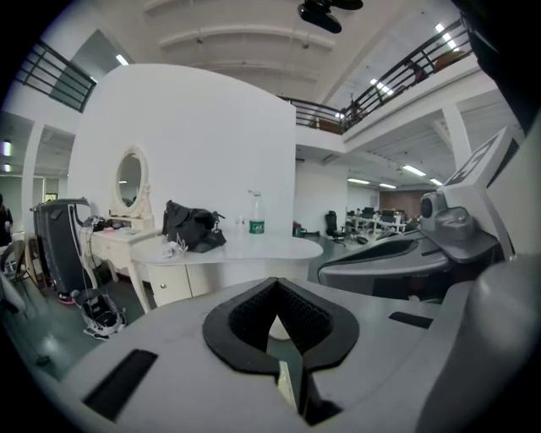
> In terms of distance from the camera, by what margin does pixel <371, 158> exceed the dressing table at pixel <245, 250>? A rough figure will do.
7 feet
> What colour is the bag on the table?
Black
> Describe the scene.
This is a wide fisheye view of a large indoor space with white walls, a dark floor and an upper level with railings. A white table holding a black bag and a bottle stands in the middle, with an ornate white vanity to its left. Grey equipment fills the foreground and right side, and desks and office chairs can be seen in the background.
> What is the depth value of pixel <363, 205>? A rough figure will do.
16 feet
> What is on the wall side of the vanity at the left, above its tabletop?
An oval mirror
